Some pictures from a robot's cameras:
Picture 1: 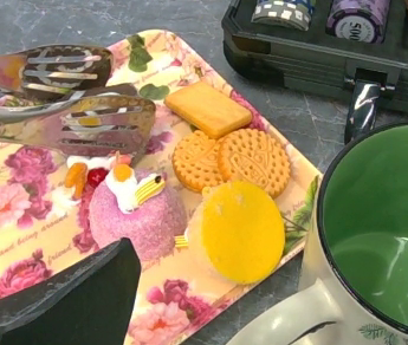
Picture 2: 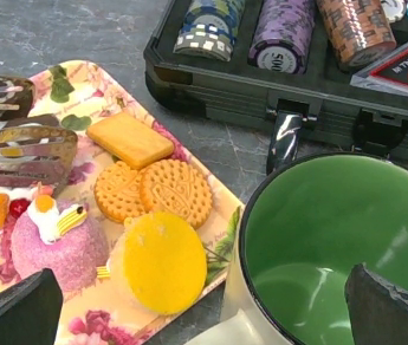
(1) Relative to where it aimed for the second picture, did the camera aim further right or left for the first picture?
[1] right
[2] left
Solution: 2
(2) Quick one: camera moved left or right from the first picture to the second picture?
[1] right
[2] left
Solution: 1
